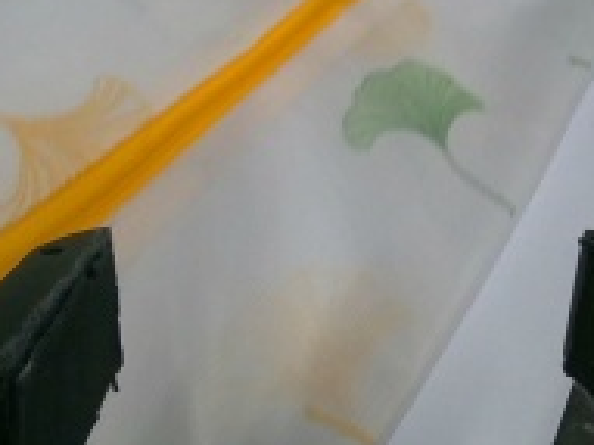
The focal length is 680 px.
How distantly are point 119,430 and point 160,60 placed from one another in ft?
0.340

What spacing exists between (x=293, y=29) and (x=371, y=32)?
0.088ft

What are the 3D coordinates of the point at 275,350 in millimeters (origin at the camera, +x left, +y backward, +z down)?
(5, -146, 28)

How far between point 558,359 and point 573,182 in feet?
0.209

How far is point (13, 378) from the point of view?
0.066 meters

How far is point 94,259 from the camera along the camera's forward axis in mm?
92

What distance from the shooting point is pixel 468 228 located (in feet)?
0.602

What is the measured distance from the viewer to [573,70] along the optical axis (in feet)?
0.788

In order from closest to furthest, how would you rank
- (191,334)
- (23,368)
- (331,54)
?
(23,368) < (191,334) < (331,54)

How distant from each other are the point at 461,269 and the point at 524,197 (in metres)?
0.037

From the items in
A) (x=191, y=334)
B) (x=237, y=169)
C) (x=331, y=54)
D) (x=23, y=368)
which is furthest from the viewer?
(x=331, y=54)

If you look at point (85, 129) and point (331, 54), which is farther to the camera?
point (331, 54)

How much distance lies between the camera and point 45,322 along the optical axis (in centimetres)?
7.5

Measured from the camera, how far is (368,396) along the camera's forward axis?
0.484 ft

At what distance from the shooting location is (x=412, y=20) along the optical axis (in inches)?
9.09

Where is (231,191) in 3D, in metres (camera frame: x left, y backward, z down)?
(0.016, -0.168, -0.008)

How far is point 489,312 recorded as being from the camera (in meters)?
0.171

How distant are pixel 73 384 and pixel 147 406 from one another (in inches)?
2.06

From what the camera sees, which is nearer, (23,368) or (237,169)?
(23,368)

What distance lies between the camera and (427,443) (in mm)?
146

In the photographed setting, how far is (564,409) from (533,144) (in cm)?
8.6

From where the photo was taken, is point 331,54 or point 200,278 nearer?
point 200,278

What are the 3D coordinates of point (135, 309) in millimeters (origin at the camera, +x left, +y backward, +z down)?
(34, -142, 18)
